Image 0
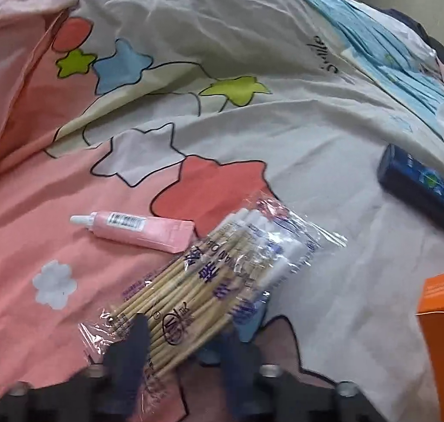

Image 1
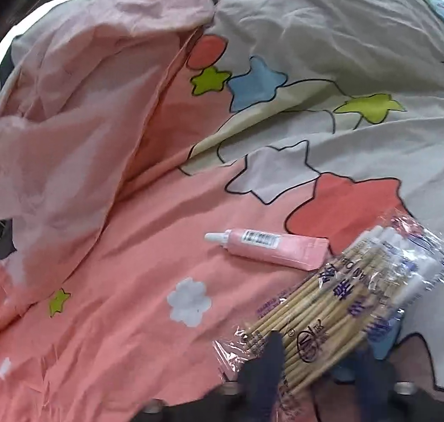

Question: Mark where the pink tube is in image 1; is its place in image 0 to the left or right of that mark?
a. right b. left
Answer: b

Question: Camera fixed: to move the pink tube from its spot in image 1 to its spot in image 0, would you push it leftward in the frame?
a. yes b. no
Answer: a

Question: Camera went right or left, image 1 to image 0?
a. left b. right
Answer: b

